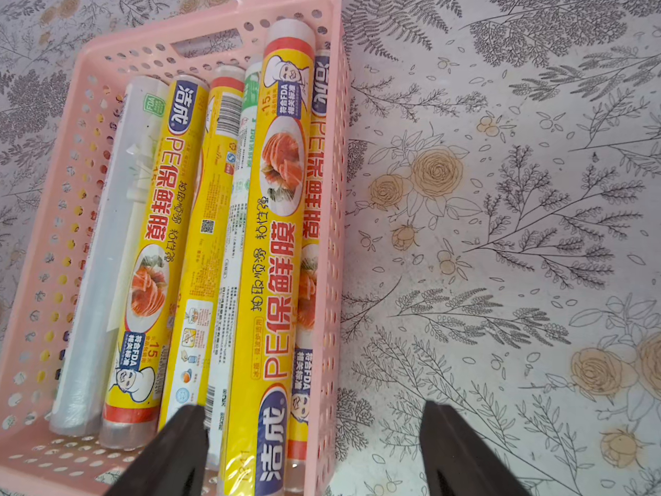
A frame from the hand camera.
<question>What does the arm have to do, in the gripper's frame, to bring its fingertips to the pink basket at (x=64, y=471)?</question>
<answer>0.170 metres left / 0.157 metres down / 0.083 metres forward</answer>
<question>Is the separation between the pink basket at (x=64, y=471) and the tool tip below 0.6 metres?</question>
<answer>Yes</answer>
